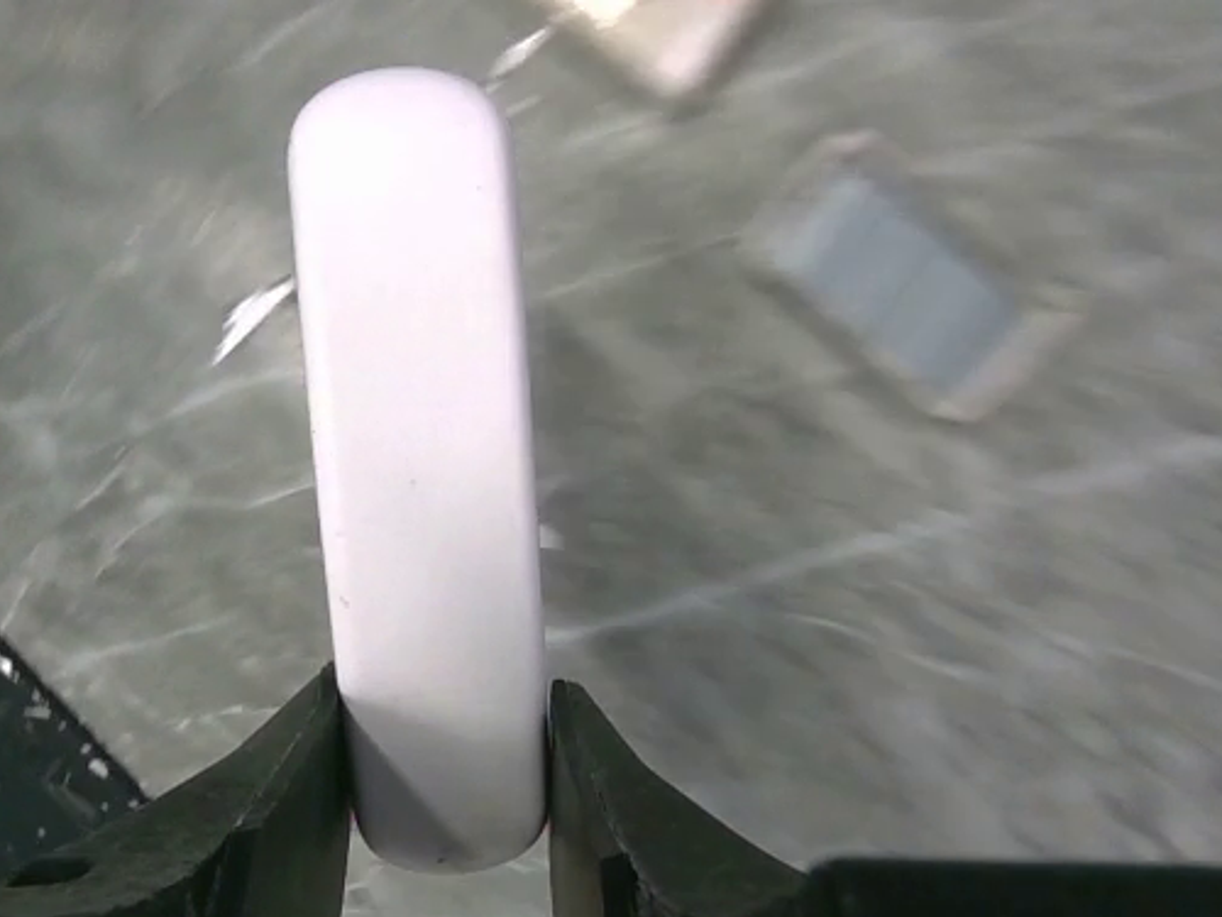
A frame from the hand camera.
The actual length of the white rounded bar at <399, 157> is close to 10.0 cm.
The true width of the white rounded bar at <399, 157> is 2.7 cm.
